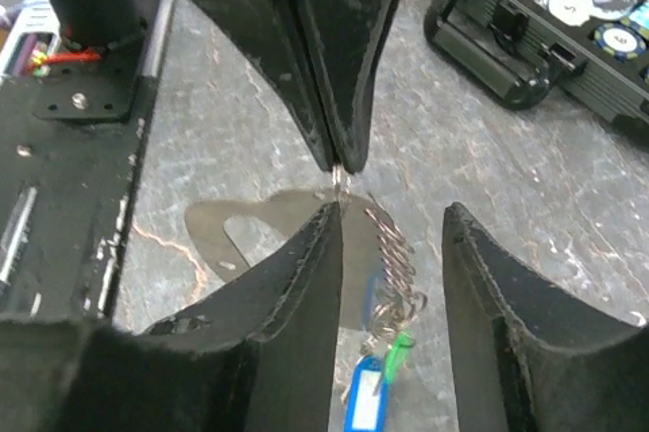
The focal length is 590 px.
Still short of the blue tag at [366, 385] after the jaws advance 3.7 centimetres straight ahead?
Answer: no
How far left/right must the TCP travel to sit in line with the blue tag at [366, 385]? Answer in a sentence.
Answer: To be in line with the blue tag at [366, 385], the fingertips should slide 1.6 centimetres left.
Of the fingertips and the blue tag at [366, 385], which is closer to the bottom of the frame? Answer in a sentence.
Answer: The blue tag at [366, 385] is closer to the bottom edge than the fingertips.
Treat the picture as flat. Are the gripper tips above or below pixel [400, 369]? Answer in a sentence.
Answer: In the picture, the gripper tips are above pixel [400, 369].
